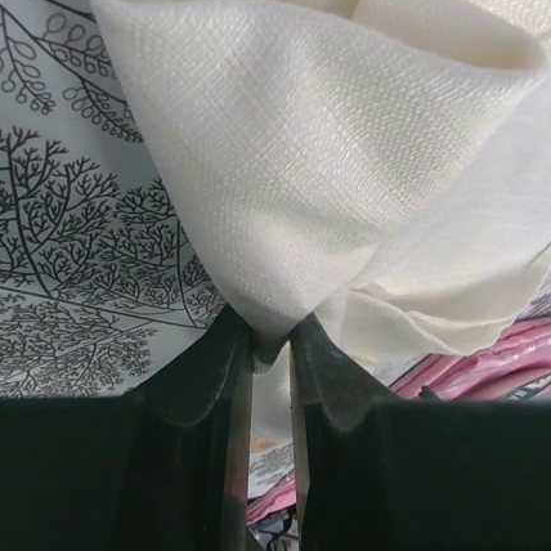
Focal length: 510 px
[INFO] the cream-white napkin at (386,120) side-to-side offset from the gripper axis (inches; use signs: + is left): -0.9
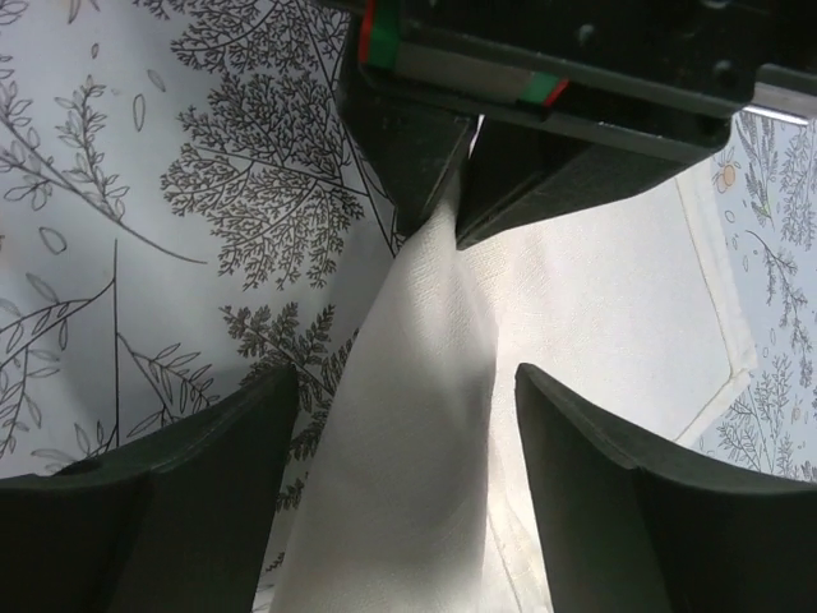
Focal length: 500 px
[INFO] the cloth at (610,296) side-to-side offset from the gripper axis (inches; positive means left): -3.6
